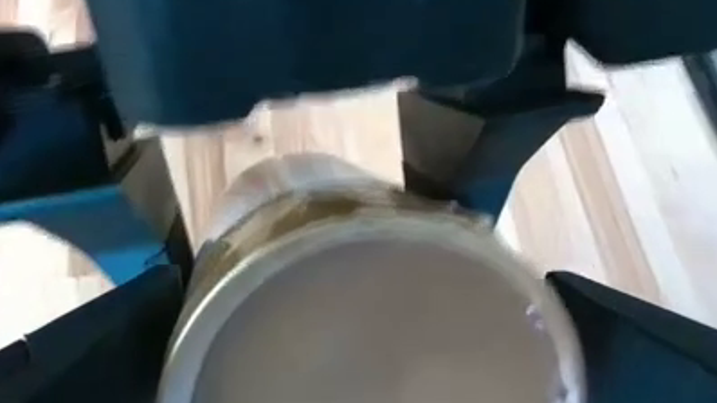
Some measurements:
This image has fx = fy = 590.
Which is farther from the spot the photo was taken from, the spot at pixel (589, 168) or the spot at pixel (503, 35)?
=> That would be the spot at pixel (589, 168).
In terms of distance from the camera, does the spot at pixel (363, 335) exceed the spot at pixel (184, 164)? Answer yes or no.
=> no
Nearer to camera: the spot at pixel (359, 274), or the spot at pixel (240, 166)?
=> The spot at pixel (359, 274) is nearer.
